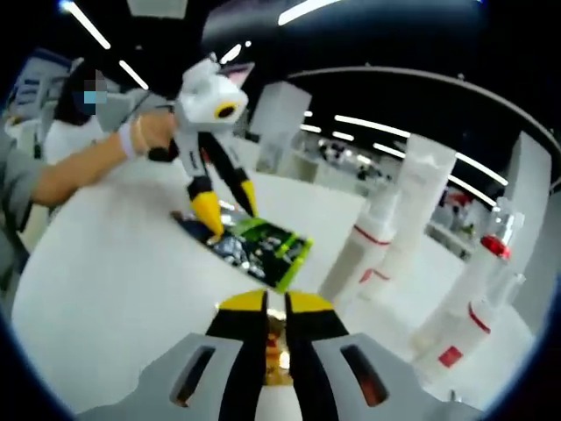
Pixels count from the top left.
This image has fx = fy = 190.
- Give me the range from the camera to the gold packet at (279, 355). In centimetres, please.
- 10.2 cm
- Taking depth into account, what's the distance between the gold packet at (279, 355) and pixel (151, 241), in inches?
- 6.4 in
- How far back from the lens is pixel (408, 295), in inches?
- 8.4 in
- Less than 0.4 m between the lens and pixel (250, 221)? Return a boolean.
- true
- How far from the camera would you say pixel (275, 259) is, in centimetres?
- 21.4 cm
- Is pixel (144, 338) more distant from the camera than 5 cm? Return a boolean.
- true
